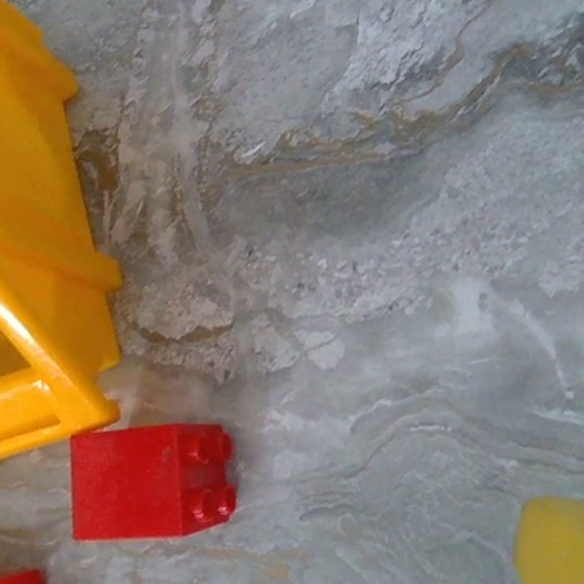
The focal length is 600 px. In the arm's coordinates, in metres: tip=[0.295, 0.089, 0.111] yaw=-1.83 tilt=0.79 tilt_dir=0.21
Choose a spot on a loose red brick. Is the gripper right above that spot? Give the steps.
Loose red brick: pixel (151, 481)
Where the gripper would land: (377, 493)
Offset right in the image: about -0.058 m
Offset up in the image: about 0.004 m
Image right, in the arm's axes = (cos(yaw), sin(yaw)) = (cos(-1.83), sin(-1.83)) = (-0.256, -0.967)
Image up, in the arm's axes = (-sin(yaw), cos(yaw)) = (0.967, -0.256)
Move = offset right * image right + offset up * image up = -0.058 * (-0.256, -0.967) + 0.004 * (0.967, -0.256) = (0.019, 0.055) m
Target = tip + move = (0.295, 0.089) + (0.019, 0.055) = (0.314, 0.144) m
Length of the move = sqrt(0.019^2 + 0.055^2) = 0.058 m
Lined up (within 0.02 m)? 0.058 >= 0.02, so no
